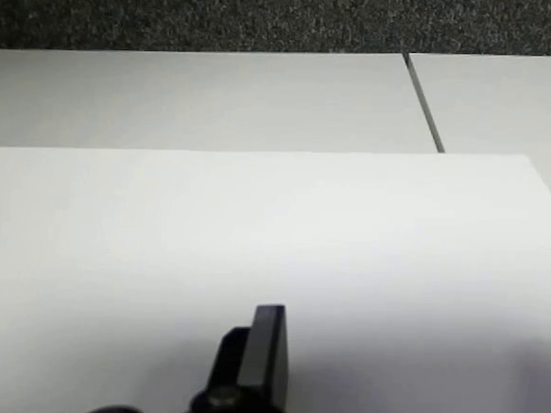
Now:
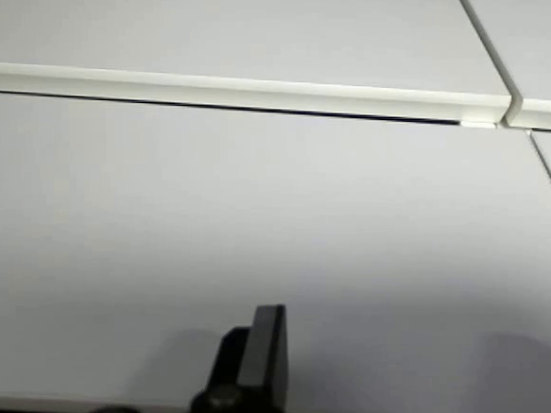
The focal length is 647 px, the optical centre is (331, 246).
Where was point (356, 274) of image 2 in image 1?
out of view
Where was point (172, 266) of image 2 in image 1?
out of view
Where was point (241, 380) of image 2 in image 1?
on the gripper
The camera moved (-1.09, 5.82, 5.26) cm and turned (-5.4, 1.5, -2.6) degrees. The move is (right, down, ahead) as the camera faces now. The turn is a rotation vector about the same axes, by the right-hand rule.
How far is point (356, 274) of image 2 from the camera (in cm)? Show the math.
In image 1: out of view, so can't triangulate
Estimated depth ≈ 21.2 cm
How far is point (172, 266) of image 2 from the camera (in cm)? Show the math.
In image 1: out of view, so can't triangulate
Estimated depth ≈ 20.9 cm
